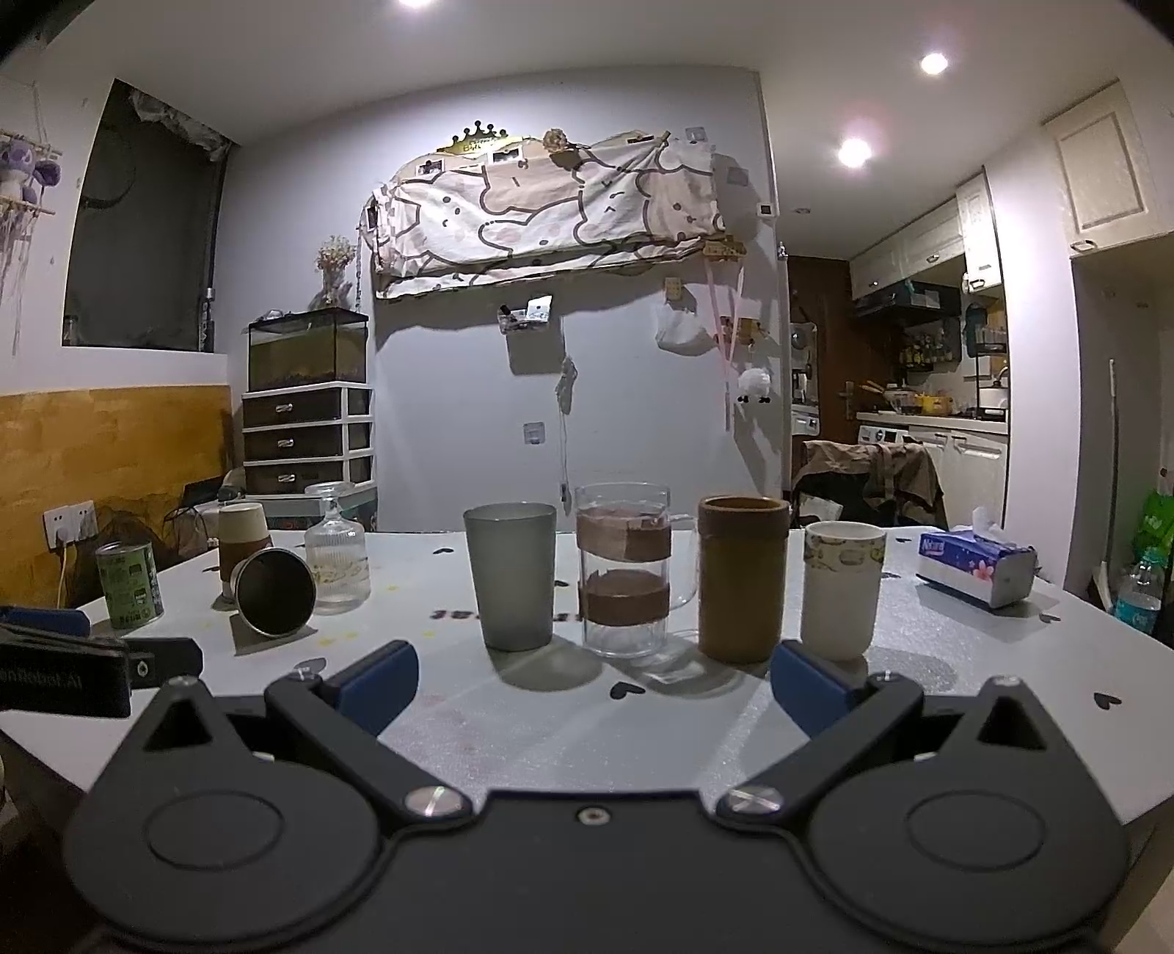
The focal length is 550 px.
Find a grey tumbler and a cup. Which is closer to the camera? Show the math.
Grey tumbler: pixel (511, 538), depth: about 40.6 cm
Cup: pixel (841, 555), depth: about 35.4 cm
Comparison: 35.4 < 40.6
Closer to the camera: cup
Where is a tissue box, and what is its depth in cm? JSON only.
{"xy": [988, 571], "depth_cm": 42.7}
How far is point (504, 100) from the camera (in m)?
1.235
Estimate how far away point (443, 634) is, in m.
0.458
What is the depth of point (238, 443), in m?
1.453
